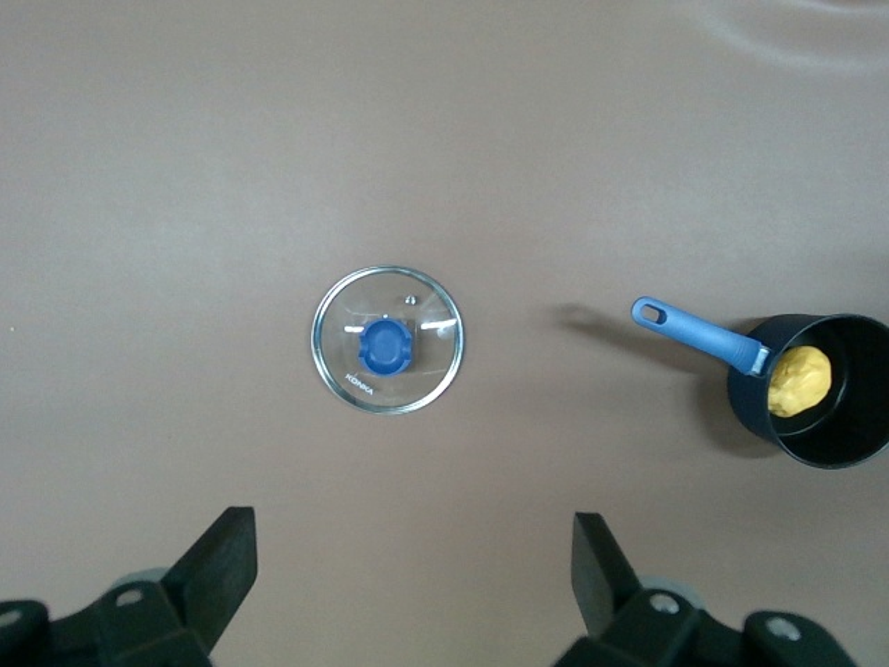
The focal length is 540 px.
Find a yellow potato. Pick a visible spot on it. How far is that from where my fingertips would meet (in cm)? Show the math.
Where the fingertips would meet: pixel (415, 543), depth ≈ 16.4 cm
Yellow potato: pixel (800, 378), depth ≈ 60.3 cm
Forward = object depth - fingertip depth = 60.3 - 16.4 = 43.9 cm
Right of the fingertips ≈ 40.8 cm
Down from the fingertips ≈ -1.8 cm
Straight-line distance = √(forward² + right² + down²) = √(43.9² + 40.8² + (-1.8)²) = 60.0 cm
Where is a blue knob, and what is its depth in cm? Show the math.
Location: (386, 341)
Edges: (385, 318), (385, 375)
Size in the image = 375 - 318 = 57 px
True size ≈ 6.0 cm
Depth = focal length × true size / size in the image = 540 × 6.0 / 57 = 56.8 cm
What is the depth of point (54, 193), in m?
0.58
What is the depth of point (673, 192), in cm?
62.3
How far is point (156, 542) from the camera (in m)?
0.63
